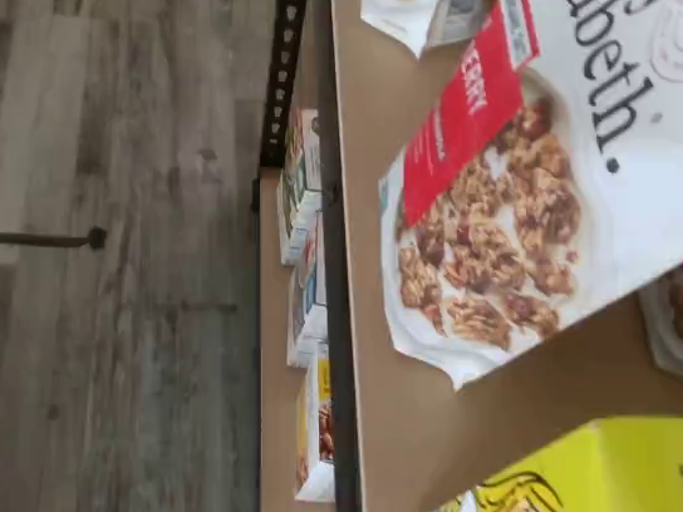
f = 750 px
nearer item, the point at (320, 326) vs the point at (596, 42): point at (596, 42)
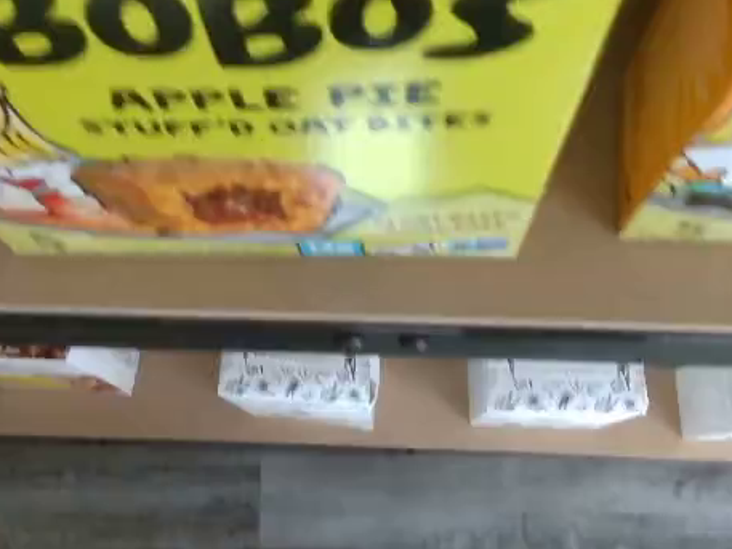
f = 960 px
nearer item, the point at (48, 0) vs the point at (245, 480): point at (48, 0)
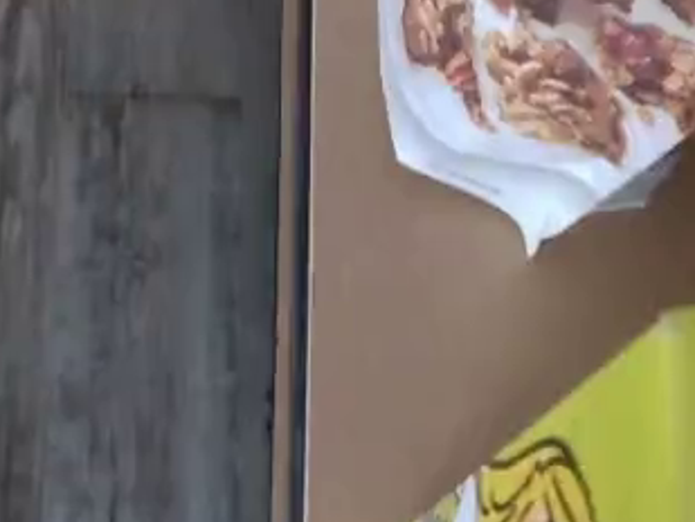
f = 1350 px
nearer item, the point at (482, 178) vs the point at (194, 199): point at (482, 178)
